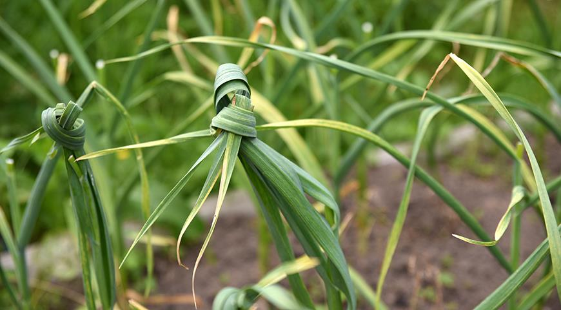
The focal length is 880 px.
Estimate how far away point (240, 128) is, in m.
0.892
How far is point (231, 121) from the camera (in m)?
0.889
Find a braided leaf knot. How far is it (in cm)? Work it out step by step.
Pixel: (235, 106)
Edges: (226, 63), (239, 135)
Size in pixels = sqrt((239 - 226)^2 + (135 - 63)^2) = 73 px
Actual size: about 7.5 cm
Distance = focal length * actual size / size in pixels = 880 * 7.5 / 73 = 90.4 cm
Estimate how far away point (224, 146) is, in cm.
90.3
